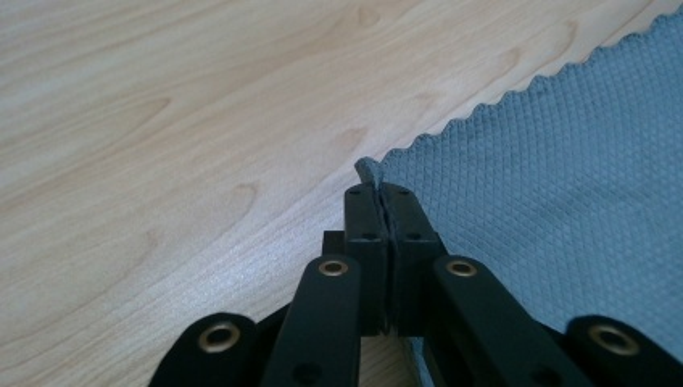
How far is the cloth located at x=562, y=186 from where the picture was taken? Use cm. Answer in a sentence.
The estimated depth of the cloth located at x=562, y=186 from the camera is 11.3 centimeters.
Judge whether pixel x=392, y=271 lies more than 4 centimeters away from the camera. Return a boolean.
True
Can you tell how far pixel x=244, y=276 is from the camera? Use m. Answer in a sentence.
The distance from the camera to pixel x=244, y=276 is 0.126 meters.
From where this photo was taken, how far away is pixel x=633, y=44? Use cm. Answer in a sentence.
In this image, the depth of pixel x=633, y=44 is roughly 14.9 centimeters.
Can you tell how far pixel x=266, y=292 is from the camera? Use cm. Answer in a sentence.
From the lens, pixel x=266, y=292 is about 12.3 centimeters away.
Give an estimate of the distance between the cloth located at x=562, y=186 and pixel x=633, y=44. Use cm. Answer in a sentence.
In the real scene, the cloth located at x=562, y=186 and pixel x=633, y=44 are separated by 9.0 centimeters, point to point.
